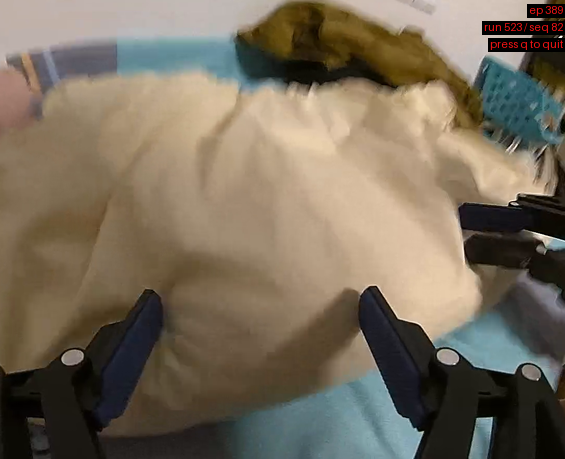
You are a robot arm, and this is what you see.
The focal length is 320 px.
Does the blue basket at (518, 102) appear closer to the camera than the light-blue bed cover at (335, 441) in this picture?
nope
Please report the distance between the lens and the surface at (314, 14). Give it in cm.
~35.3 cm
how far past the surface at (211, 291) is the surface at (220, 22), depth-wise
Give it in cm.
~24.2 cm
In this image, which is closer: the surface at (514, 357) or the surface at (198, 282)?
the surface at (198, 282)
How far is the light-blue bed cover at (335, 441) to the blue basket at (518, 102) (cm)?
~93.4 cm
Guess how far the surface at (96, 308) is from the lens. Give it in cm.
~11.3 cm
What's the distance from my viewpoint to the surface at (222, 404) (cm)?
~11.0 cm
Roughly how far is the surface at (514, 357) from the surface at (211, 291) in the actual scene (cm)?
~22.3 cm
